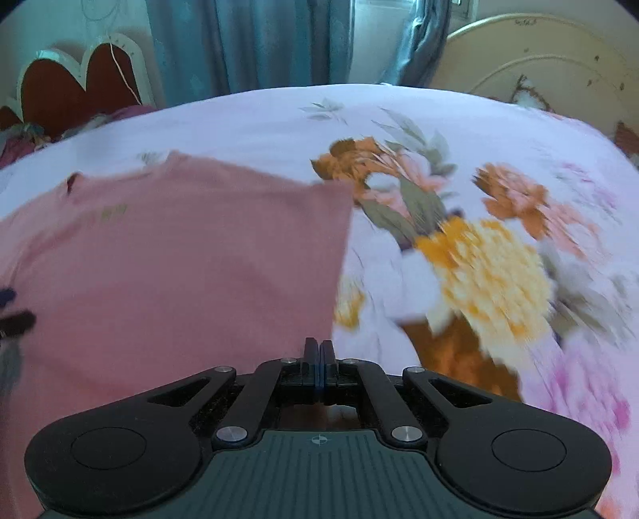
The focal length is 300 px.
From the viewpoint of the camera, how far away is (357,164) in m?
0.28

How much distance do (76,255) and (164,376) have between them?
6.53 inches

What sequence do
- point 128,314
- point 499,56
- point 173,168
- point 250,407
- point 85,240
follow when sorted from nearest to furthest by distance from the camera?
point 250,407 < point 128,314 < point 85,240 < point 173,168 < point 499,56

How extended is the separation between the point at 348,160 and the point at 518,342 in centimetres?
22.6

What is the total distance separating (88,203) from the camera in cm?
25.6

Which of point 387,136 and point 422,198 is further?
point 387,136

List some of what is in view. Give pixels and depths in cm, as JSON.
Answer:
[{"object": "bed sheet", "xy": [479, 260], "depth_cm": 20.4}]

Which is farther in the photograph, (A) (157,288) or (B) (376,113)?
(B) (376,113)

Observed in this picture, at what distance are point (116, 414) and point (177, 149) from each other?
1.118 feet

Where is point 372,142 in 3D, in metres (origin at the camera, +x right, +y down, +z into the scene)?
(0.059, -0.148, 0.300)

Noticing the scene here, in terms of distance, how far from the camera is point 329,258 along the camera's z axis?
198mm

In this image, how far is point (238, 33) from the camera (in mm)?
883

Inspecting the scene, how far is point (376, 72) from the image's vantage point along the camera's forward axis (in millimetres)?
1051

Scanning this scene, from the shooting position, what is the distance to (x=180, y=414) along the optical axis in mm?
60

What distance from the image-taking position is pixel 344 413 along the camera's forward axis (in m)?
0.13

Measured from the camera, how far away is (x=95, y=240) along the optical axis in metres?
0.21

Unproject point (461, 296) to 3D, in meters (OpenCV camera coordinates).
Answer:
(0.097, 0.013, 0.186)

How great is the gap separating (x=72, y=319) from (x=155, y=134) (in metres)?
0.30
